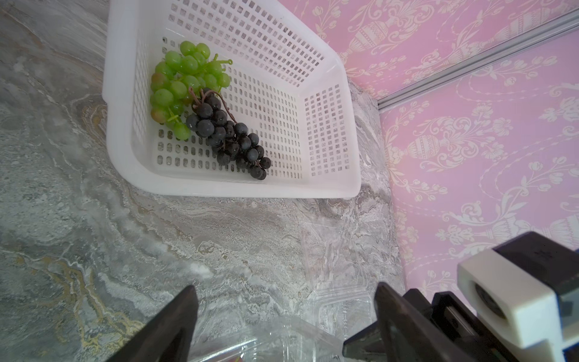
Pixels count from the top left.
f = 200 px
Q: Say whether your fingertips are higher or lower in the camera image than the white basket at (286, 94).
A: lower
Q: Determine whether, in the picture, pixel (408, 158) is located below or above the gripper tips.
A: above
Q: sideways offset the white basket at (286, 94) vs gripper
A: 1 millimetre to the left
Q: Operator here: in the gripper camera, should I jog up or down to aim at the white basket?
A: up
